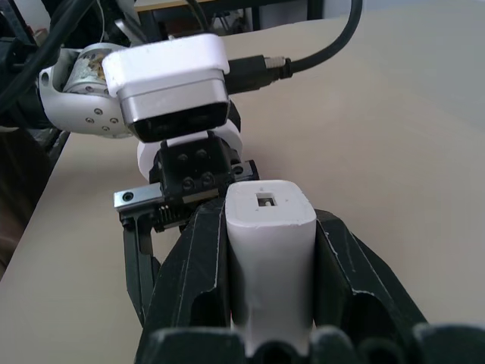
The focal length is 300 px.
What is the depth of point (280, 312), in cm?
7.3
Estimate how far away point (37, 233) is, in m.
0.233
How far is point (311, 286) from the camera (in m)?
0.073
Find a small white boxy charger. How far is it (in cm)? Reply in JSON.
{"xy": [270, 215], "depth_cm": 7.1}
